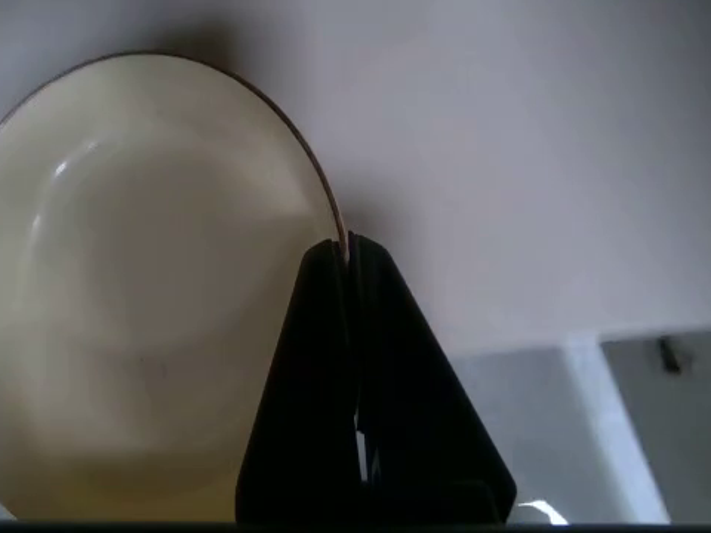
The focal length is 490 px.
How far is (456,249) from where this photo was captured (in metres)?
0.214

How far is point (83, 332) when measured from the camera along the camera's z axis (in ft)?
0.544

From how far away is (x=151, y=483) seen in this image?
0.154 metres

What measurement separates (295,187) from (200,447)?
0.092 meters

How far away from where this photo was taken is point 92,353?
166 millimetres

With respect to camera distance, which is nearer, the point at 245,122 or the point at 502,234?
the point at 245,122

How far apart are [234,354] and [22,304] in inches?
3.15

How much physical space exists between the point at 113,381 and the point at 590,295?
190mm

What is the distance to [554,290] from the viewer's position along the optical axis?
21.1 centimetres

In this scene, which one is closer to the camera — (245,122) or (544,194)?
(245,122)

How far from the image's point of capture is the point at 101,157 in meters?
0.161

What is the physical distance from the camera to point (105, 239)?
164 mm

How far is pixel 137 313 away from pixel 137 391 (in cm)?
2.8

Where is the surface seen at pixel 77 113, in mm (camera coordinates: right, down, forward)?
(-93, -51, 153)

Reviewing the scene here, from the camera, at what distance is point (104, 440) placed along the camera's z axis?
0.160m

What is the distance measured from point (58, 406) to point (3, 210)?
7.2cm

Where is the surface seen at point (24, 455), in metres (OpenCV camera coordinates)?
(-0.111, 0.064, 0.152)

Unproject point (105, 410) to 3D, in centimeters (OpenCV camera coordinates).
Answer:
(-8.9, 5.1, 16.3)

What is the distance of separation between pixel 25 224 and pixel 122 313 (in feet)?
0.155

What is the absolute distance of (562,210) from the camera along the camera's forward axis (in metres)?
0.212

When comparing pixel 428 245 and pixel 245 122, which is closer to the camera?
pixel 245 122
